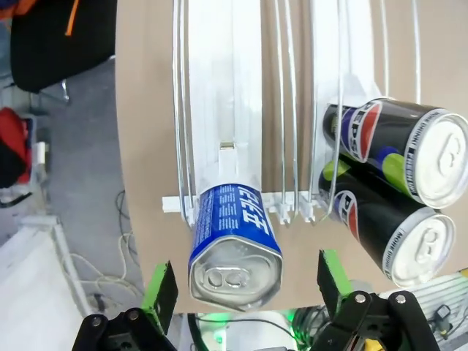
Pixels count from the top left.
If the robot picked up the dark can at pixel (412, 144) and carried it over to the blue can at pixel (236, 257), would it move up or down in the image?
Answer:
down
Is the blue can at pixel (236, 257) wider than a width of 6.9 centimetres?
Answer:
no
Pick the blue can at pixel (236, 257) as your reference: is the dark can at pixel (412, 144) to the left or to the right in the frame?
Answer:
right
